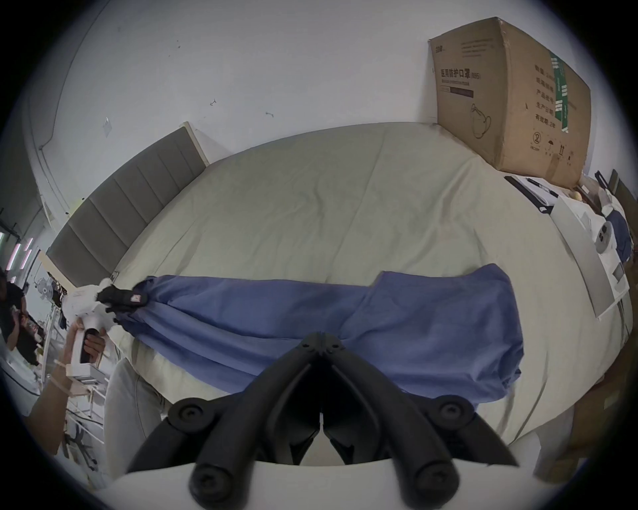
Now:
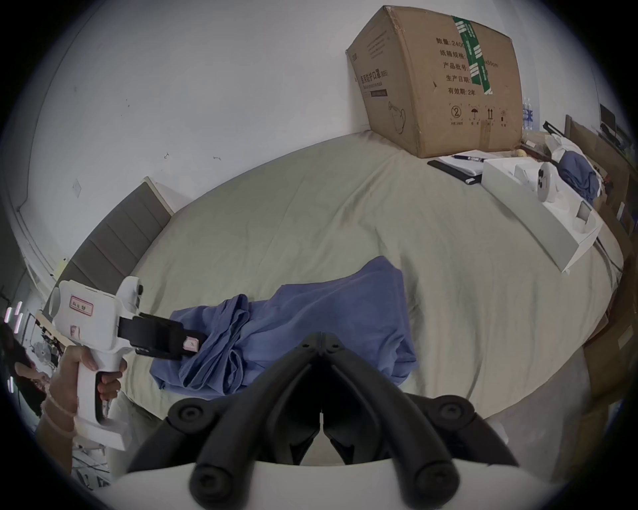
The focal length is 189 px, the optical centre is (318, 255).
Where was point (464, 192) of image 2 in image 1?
[538, 218]
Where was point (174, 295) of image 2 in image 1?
[212, 254]
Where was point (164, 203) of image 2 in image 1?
[200, 152]
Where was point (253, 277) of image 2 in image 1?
[337, 253]
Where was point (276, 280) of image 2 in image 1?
[372, 262]
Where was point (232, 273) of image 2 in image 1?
[304, 242]
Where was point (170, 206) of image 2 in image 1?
[206, 155]
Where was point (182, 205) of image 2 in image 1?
[220, 157]
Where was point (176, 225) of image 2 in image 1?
[214, 177]
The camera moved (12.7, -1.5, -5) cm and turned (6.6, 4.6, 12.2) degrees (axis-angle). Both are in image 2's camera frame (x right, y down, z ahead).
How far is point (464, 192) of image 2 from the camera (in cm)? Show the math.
In image 1: (538, 218)
Lens distortion: too large to triangulate
Estimated depth ~ 31.6 cm
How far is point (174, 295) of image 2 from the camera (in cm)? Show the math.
In image 1: (212, 254)
Lens distortion: too large to triangulate
Estimated depth ~ 38.7 cm
